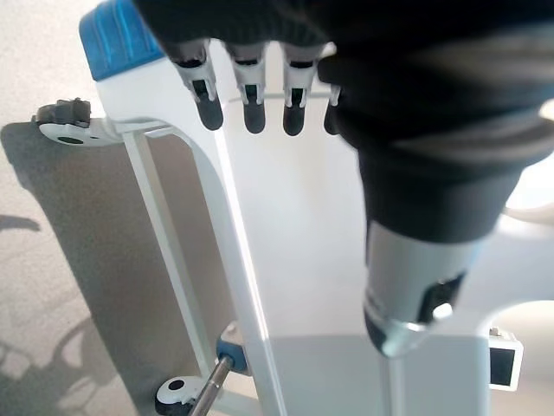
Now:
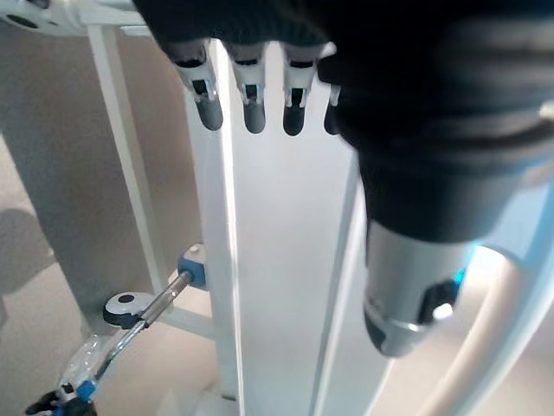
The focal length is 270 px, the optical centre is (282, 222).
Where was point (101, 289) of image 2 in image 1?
[151, 376]
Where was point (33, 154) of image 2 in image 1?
[84, 251]
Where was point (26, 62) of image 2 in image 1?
[75, 173]
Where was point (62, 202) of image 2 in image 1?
[111, 291]
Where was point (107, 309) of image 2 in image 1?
[159, 399]
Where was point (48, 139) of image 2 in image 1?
[97, 236]
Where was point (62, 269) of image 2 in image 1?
[114, 360]
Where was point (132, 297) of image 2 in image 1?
[182, 383]
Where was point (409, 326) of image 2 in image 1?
on the gripper
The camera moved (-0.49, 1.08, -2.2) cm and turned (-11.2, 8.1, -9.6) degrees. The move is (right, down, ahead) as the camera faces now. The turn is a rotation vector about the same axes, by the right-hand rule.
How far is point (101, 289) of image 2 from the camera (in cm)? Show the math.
Match in image 1: (151, 376)
Lens distortion: small
Corrected for the turn = (151, 376) rotated by (11.2, -8.1, 9.6) degrees = (93, 296)
Parallax in x = 93 − 101 = -8 px, too small to triangulate
Depth ≈ 70.3 cm
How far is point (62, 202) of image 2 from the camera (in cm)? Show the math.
Match in image 1: (111, 291)
Lens distortion: small
Corrected for the turn = (111, 291) rotated by (11.2, -8.1, 9.6) degrees = (51, 206)
Parallax in x = 51 − 62 = -11 px
Pixels from centre = 51 − 282 = -231 px
Depth = (focal length × move right − pixels from centre × move ahead) ÷ parallax = (270 × (-0.49) − (-231) × (-2.2)) ÷ (-11) = (-132.3 − 508.2) ÷ (-11) = -640.5 ÷ (-11) = 58.2 cm
